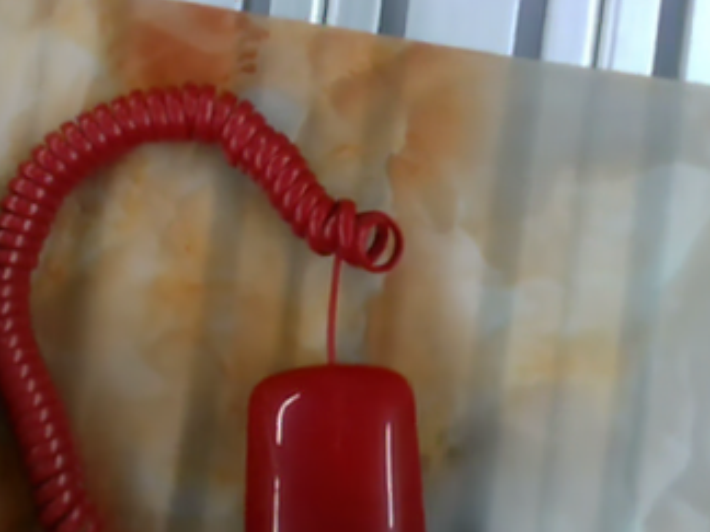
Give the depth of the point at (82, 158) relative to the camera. 27.6 cm
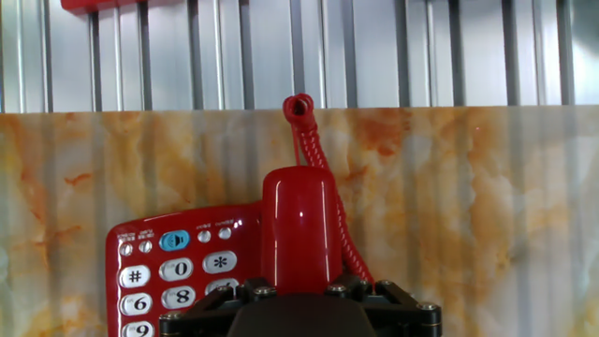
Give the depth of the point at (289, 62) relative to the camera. 33.0 cm
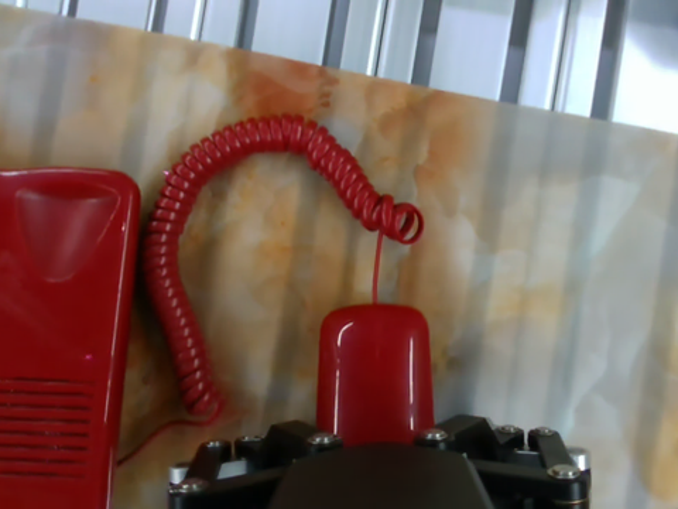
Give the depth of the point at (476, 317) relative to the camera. 27.5 cm
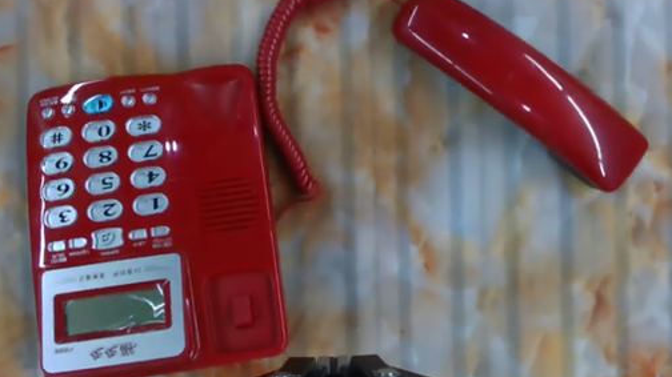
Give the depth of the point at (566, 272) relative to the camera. 44.8 cm
